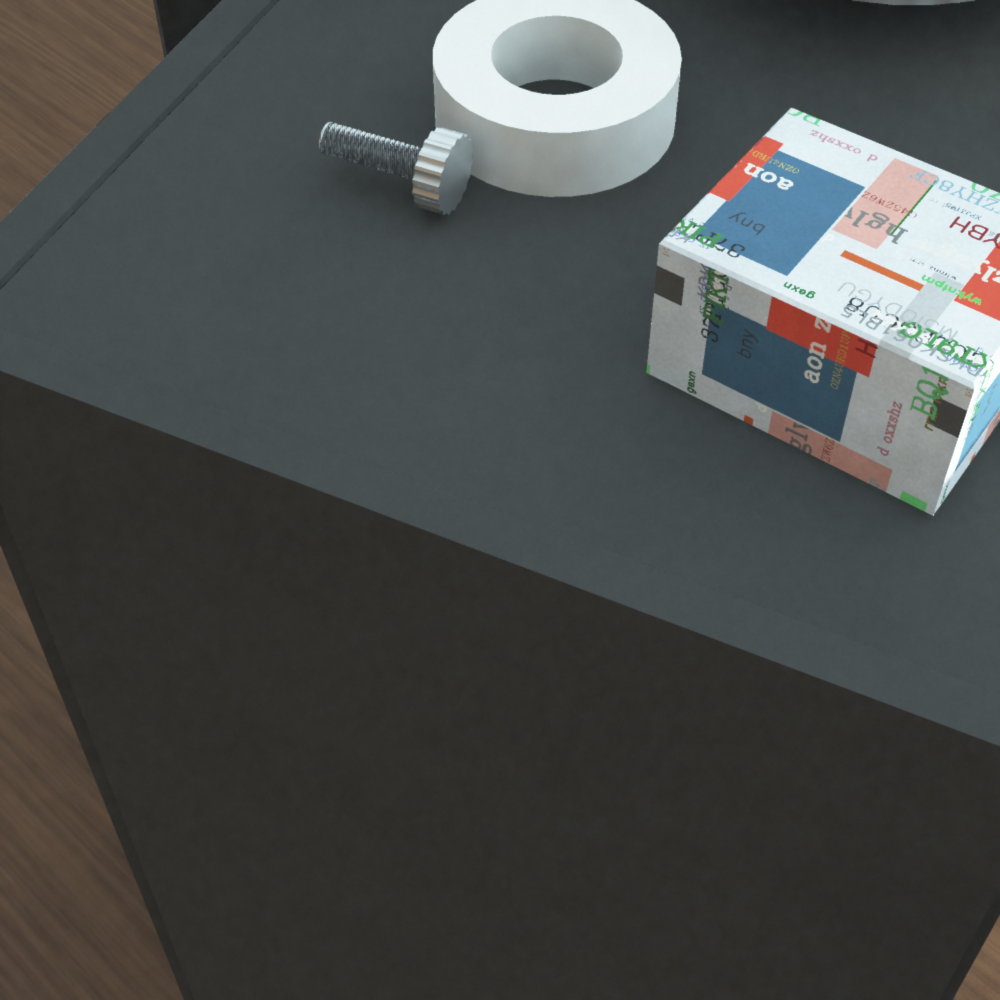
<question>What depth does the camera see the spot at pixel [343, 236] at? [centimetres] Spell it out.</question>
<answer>thirty-seven centimetres</answer>
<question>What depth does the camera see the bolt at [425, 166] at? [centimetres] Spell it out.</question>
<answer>thirty-seven centimetres</answer>
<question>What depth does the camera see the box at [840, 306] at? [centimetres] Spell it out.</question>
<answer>thirty centimetres</answer>
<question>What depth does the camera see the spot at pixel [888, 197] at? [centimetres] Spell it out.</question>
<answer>thirty-two centimetres</answer>
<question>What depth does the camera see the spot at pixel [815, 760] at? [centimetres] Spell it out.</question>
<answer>thirty-two centimetres</answer>
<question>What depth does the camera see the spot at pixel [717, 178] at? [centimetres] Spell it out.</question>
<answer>thirty-nine centimetres</answer>
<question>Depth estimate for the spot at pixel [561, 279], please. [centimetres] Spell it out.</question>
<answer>thirty-six centimetres</answer>
